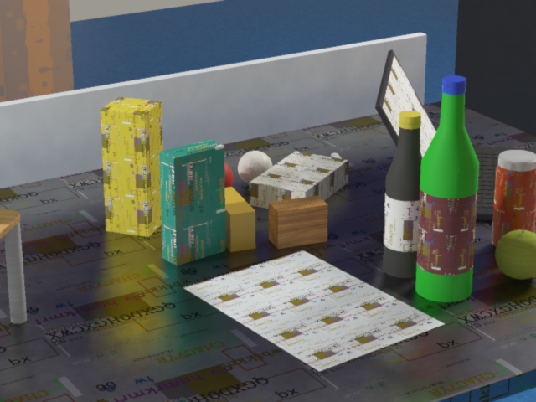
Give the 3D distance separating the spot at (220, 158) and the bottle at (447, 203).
About 1 ft, straight-line.
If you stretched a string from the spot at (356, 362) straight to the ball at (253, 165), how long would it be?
About 2 ft.
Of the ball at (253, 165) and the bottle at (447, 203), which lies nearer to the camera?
The bottle, it seems.
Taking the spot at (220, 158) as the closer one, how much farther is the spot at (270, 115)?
by 2 ft
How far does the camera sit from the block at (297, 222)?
That's 7 ft.
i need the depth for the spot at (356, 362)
6 ft or so.
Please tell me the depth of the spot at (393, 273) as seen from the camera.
Looks like 6 ft.
